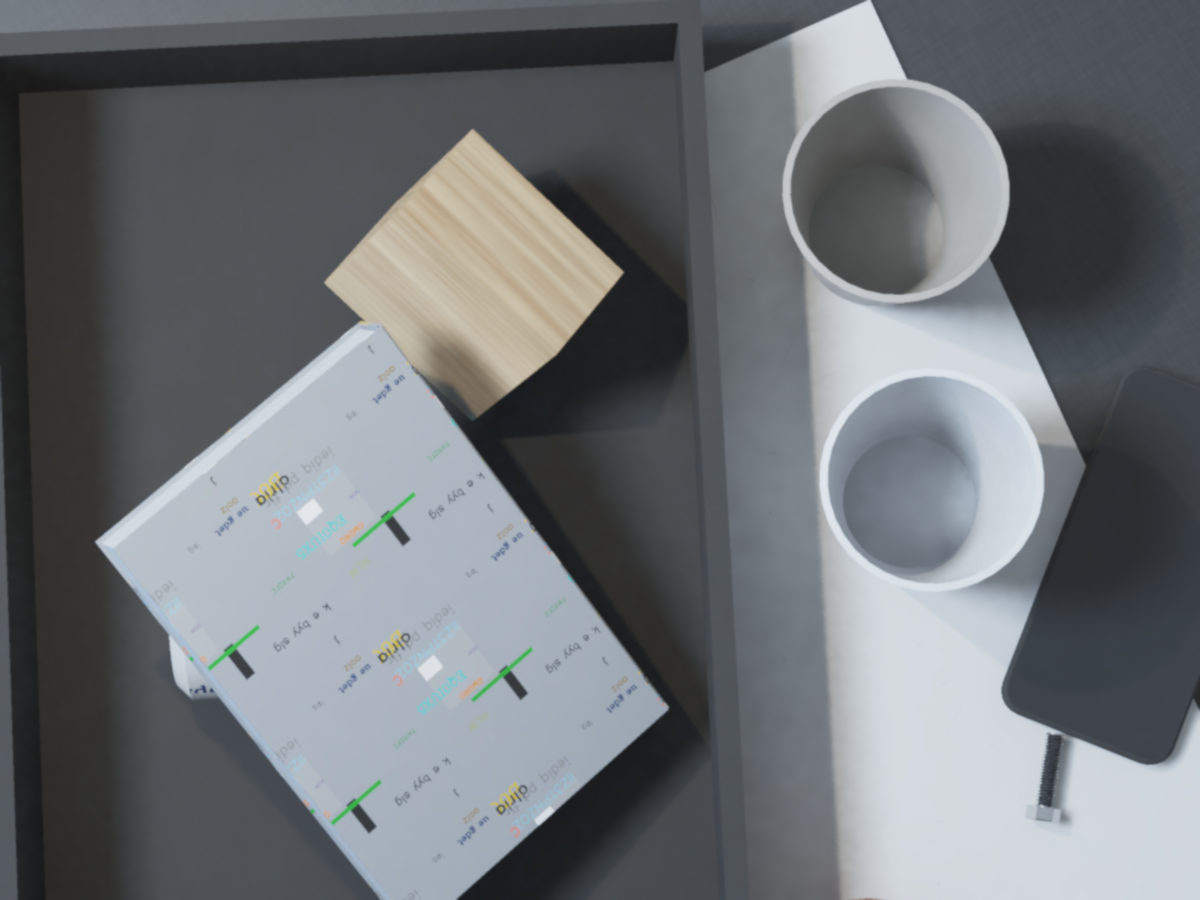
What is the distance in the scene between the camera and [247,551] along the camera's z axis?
134.8cm

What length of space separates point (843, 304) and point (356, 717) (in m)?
0.284

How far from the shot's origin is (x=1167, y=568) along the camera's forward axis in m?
1.463

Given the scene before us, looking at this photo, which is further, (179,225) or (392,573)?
(179,225)

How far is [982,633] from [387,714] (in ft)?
0.867

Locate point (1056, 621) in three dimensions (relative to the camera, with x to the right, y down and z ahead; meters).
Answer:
(0.192, 0.072, 1.460)

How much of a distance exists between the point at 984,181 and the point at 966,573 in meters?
0.160

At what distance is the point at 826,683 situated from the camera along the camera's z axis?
4.807 feet

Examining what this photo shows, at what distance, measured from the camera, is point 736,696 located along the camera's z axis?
1.390 metres

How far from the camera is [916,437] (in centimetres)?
147.3

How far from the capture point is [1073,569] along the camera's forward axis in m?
1.463

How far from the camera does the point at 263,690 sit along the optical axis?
1355mm

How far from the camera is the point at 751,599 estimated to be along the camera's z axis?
146.9cm

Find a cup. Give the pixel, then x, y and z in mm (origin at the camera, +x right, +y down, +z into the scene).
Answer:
(931, 479), at (140, 12, 1471)

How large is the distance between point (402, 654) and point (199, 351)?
0.184 m

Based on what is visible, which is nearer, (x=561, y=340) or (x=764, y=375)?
(x=561, y=340)

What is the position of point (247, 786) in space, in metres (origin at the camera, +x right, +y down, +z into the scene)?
(-0.148, 0.141, 1.456)

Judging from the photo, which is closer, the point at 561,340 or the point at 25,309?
the point at 561,340
